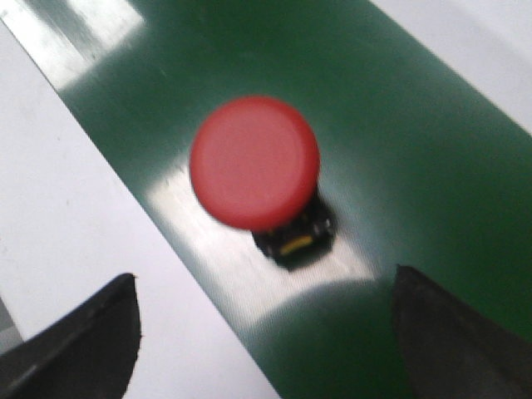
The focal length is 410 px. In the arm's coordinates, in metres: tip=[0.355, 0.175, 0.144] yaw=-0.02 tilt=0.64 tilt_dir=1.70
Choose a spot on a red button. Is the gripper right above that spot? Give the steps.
Red button: at (255, 153)
Spot straight below the gripper: (289, 302)
Error right in the picture ~ -0.002 m
Error up in the picture ~ 0.039 m
Picture right, in the arm's axes = (cos(yaw), sin(yaw)) = (cos(-0.02), sin(-0.02)) = (1.000, -0.020)
Picture up, in the arm's axes = (-sin(yaw), cos(yaw)) = (0.020, 1.000)
Move = error right * picture right + error up * picture up = -0.002 * (1.000, -0.020) + 0.039 * (0.020, 1.000) = (-0.001, 0.039) m
New position = tip + move = (0.355, 0.175) + (-0.001, 0.039) = (0.354, 0.214) m
Distance to move = sqrt((-0.001)**2 + 0.039**2) = 0.039 m
Lined up (within 0.02 m)? 0.039 >= 0.02, so no
